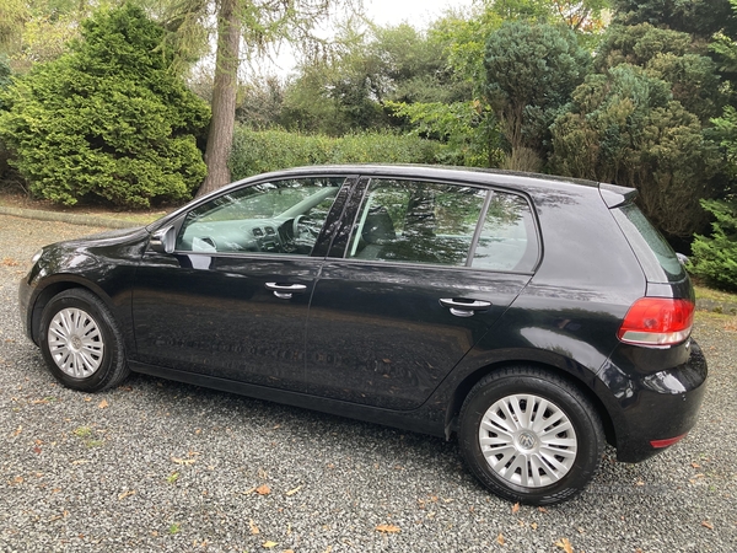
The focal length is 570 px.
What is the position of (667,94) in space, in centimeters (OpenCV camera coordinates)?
(403, -246, 764)

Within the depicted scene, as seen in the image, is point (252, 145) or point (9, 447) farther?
point (252, 145)

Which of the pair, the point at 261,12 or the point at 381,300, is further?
the point at 261,12

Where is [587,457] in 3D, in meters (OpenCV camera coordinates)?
(1.04, 0.86, 2.68)

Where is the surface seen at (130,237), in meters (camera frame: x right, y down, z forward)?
(-1.55, -0.25, 3.69)

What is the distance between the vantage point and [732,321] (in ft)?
20.4

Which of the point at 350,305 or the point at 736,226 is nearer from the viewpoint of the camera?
the point at 350,305

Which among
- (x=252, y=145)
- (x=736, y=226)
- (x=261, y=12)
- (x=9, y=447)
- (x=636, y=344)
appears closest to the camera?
(x=636, y=344)

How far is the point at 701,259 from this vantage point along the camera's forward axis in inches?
276

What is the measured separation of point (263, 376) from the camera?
10.9 ft

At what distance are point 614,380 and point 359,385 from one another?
1.28 meters

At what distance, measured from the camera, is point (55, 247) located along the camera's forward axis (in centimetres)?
394

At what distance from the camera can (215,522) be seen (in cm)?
257

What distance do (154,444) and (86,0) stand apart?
1316 cm

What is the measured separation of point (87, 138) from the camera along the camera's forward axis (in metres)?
11.1

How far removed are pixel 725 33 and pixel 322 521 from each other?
960cm

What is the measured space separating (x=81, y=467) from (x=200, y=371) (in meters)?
0.82

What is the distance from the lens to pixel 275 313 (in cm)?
321

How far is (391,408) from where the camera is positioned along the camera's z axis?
3043 millimetres

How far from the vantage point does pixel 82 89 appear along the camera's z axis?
424 inches

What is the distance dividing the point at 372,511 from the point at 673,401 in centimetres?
150

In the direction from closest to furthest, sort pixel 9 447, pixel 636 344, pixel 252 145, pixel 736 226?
pixel 636 344
pixel 9 447
pixel 736 226
pixel 252 145

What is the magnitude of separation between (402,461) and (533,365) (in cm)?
95
